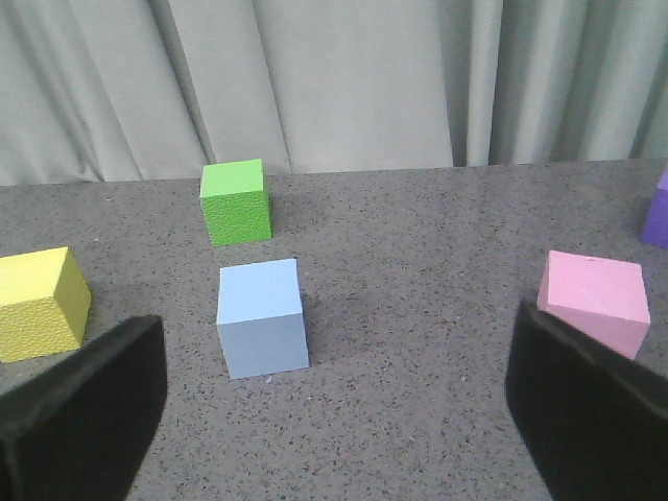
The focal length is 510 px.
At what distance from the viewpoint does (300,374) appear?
0.388 m

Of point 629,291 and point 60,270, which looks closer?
point 629,291

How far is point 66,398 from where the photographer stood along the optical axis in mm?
68

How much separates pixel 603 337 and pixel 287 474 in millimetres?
228

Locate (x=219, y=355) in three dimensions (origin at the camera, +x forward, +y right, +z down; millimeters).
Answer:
(408, -92, 102)

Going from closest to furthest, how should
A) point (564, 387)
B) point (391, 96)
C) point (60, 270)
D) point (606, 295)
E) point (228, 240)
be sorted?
1. point (564, 387)
2. point (606, 295)
3. point (60, 270)
4. point (228, 240)
5. point (391, 96)

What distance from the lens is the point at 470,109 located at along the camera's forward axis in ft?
1.937

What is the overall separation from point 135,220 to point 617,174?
21.24 inches

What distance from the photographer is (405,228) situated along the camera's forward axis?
526 mm

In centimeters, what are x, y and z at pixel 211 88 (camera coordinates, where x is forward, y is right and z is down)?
(54.9, -13.2, -14.8)

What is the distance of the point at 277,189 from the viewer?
59.9 cm

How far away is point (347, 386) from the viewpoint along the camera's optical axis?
1.235 feet

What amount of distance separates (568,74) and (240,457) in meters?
0.523

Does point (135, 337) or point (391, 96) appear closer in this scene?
point (135, 337)

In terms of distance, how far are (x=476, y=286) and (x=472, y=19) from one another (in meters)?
0.278

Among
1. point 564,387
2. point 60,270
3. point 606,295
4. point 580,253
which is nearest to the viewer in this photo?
point 564,387

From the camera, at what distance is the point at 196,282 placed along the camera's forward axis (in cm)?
47.9

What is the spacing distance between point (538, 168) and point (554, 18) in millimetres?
163

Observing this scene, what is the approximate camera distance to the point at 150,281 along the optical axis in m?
0.484

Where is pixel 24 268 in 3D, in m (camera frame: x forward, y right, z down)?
(0.413, -0.248, 0.033)

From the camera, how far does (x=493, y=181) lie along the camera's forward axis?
58.5 centimetres

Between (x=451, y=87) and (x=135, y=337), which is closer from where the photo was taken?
(x=135, y=337)

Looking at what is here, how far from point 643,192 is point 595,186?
4.6 centimetres
